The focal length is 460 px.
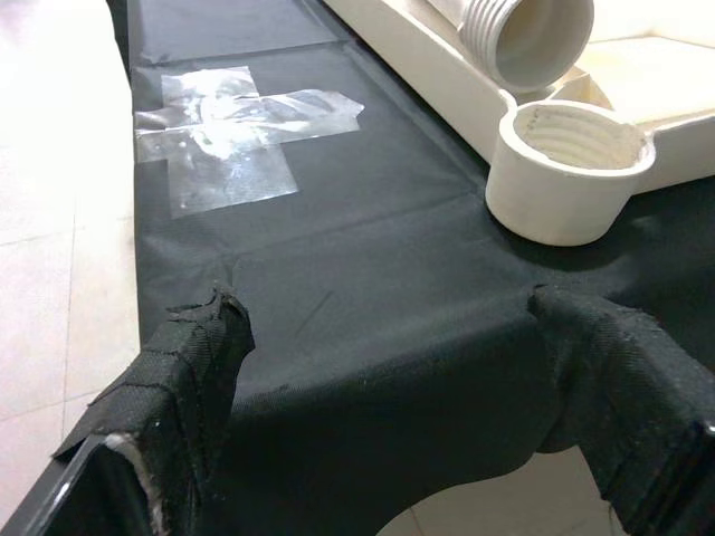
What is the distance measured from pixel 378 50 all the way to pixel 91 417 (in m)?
0.327

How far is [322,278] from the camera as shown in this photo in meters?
0.177

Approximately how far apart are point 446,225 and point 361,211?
0.039 m

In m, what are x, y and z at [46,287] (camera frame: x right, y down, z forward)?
(-0.809, 0.057, 1.166)

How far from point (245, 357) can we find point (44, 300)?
125.8 centimetres

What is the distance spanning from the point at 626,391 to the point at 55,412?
3.570ft

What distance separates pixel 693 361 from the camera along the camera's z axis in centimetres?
6.9

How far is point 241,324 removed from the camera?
0.120m

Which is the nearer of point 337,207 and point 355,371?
point 355,371

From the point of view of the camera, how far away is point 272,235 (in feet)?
0.648

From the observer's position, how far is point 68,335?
1062mm

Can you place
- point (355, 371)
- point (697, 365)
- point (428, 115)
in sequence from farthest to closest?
point (428, 115), point (355, 371), point (697, 365)

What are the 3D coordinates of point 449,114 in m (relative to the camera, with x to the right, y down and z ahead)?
(0.053, -0.088, 0.261)

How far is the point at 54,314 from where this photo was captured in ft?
3.628

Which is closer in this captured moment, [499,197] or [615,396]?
[615,396]

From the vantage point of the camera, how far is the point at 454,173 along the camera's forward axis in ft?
0.762

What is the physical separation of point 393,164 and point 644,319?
175 mm

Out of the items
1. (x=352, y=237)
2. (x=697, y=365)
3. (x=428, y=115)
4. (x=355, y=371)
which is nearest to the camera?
(x=697, y=365)

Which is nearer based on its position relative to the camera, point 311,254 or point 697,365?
point 697,365

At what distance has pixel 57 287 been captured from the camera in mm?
1167

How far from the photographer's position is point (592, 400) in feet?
0.264

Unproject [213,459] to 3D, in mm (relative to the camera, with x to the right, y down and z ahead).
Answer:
(-28, 37, 86)

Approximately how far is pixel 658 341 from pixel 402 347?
93 millimetres
